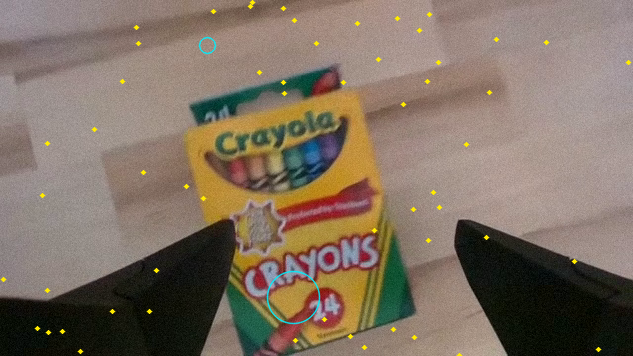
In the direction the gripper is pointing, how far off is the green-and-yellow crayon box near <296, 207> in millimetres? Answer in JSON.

{"estimate_mm": 14}

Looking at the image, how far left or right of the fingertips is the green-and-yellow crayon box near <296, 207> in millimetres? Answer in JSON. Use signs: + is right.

{"right_mm": -19}

